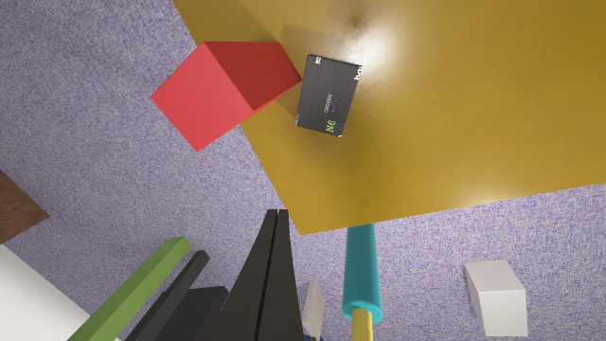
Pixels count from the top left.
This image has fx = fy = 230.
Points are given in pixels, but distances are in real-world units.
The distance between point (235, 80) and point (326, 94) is 155 mm.
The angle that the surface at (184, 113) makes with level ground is 0°.
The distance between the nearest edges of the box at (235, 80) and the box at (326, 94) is 5 mm.
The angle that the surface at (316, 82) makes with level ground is 0°.
